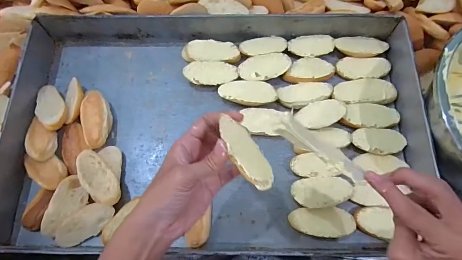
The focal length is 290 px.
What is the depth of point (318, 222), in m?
0.41
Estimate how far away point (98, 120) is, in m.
0.46
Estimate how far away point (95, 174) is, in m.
0.41
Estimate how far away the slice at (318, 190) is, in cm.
43.2
